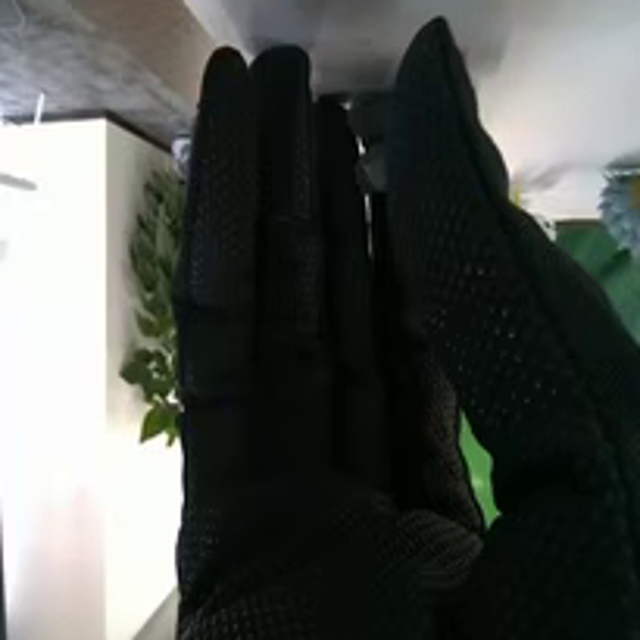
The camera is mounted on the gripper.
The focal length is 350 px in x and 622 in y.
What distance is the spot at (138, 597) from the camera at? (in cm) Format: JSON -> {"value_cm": 259.5}
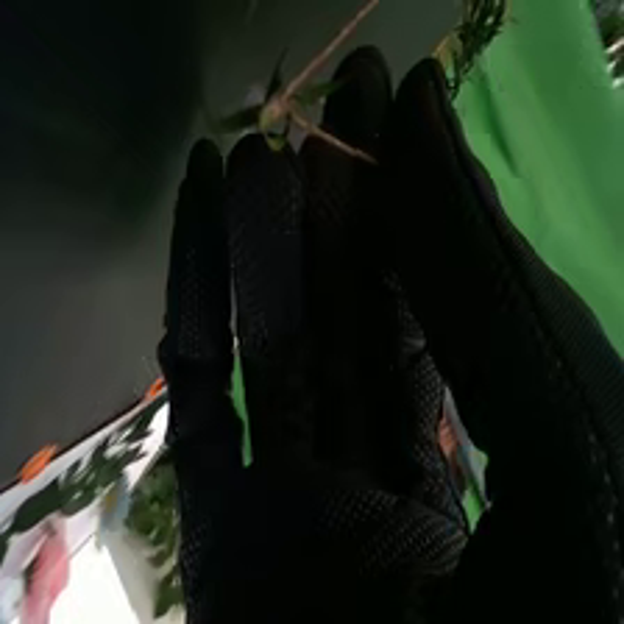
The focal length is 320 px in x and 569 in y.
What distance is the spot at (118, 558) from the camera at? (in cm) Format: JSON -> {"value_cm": 241.4}
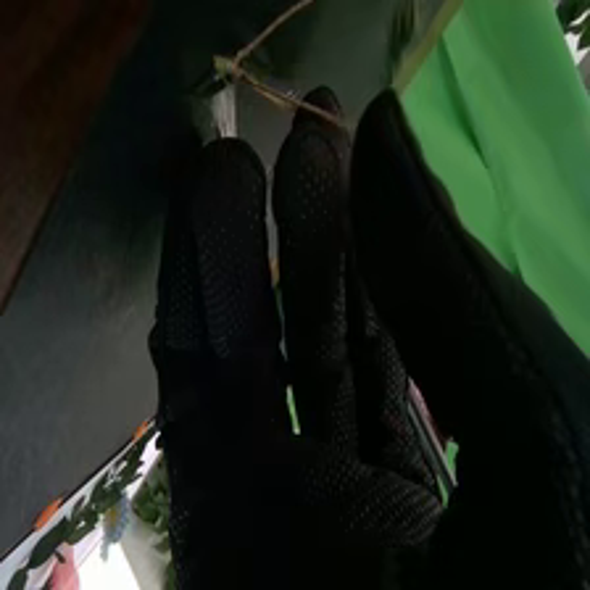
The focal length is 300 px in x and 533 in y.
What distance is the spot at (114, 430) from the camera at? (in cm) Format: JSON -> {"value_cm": 19.7}
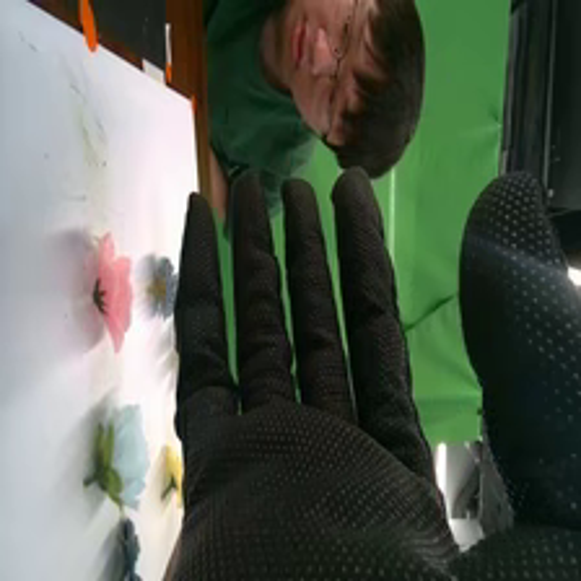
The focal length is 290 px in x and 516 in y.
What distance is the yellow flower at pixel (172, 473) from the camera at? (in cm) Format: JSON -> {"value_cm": 31.3}
